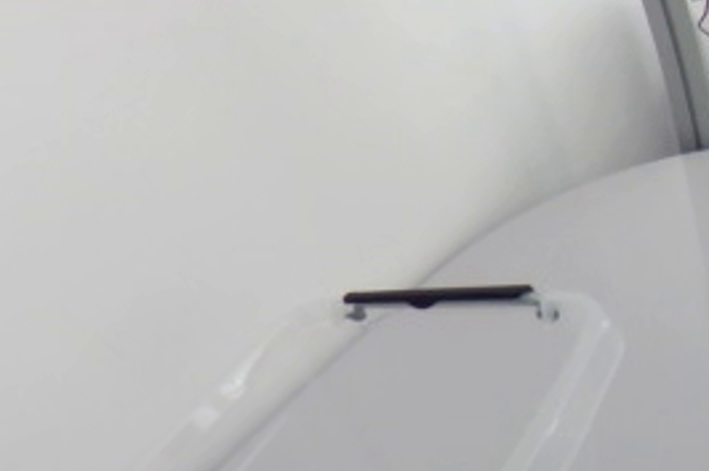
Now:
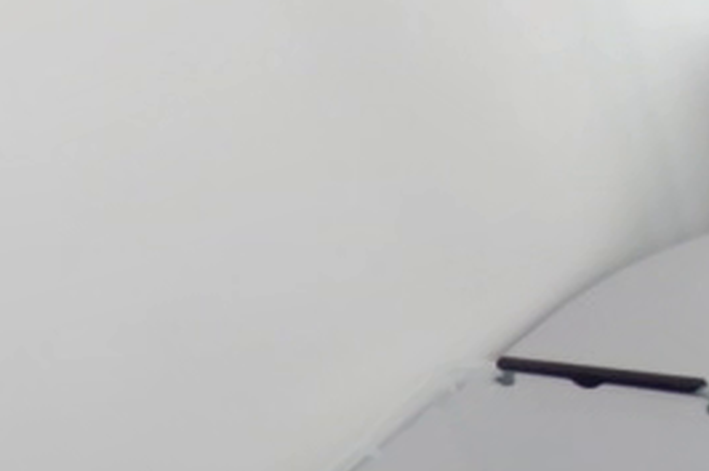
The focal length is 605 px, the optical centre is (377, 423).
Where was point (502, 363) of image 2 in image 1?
[348, 298]
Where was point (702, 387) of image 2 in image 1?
[527, 292]
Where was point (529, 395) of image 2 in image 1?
[380, 328]
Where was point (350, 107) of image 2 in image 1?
[223, 87]
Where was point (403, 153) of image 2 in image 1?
[277, 125]
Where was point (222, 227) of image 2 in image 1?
[106, 211]
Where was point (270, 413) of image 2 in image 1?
[166, 385]
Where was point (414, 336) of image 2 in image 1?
[301, 300]
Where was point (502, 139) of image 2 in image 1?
[377, 105]
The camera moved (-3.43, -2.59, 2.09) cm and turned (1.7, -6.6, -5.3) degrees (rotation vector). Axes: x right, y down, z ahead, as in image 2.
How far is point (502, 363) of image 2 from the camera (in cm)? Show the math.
In image 1: (348, 298)
Lens distortion: small
Corrected for the turn = (348, 298) rotated by (-1.7, 6.6, 5.3) degrees = (428, 317)
Shift in x = 428 - 502 = -74 px
Pixels from centre = 428 - 377 = 51 px
Depth = (focal length × move right - pixels from centre × move ahead) / shift = (605 × (-3.43) - 51 × 2.09) / (-74) = (-2075.15 - 106.59) / (-74) = -2181.74 / (-74) = 29.5 cm
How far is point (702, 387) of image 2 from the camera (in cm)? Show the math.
In image 1: (527, 292)
Lens distortion: too large to triangulate
Depth by eye ≈ 21.8 cm
